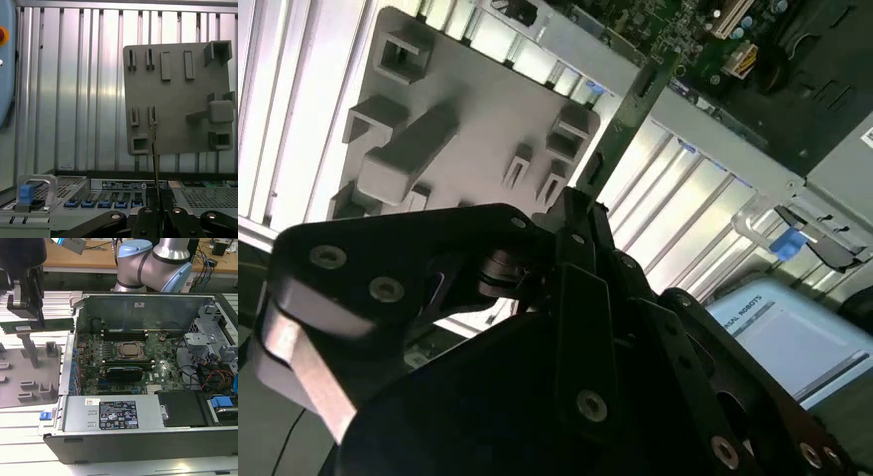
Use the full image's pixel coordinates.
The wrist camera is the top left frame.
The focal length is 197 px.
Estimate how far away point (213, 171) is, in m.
0.39
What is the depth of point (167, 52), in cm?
37.8
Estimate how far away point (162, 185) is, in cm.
36.0
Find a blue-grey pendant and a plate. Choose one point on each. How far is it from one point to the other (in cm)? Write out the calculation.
Blue-grey pendant: at (0, 65), depth ≈ 35.3 cm
Plate: at (176, 99), depth ≈ 38.4 cm
Gap across the image ≈ 32.9 cm
Depth gap = 38.4 - 35.3 = 3.1 cm
Total distance = sqrt(gap across the image^2 + depth gap^2) = sqrt(32.9^2 + 3.1^2) = 33.0 cm
